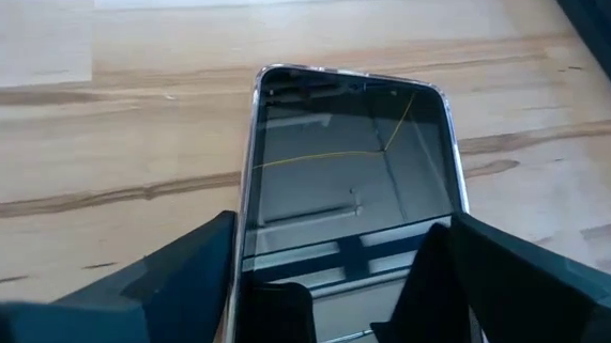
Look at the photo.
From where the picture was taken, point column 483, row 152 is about 14 cm away.
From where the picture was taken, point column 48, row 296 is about 10 cm away.
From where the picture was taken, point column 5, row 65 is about 12 cm away.
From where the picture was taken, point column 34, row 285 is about 10 cm away.
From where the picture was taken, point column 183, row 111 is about 12 cm away.
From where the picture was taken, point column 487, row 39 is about 16 cm away.
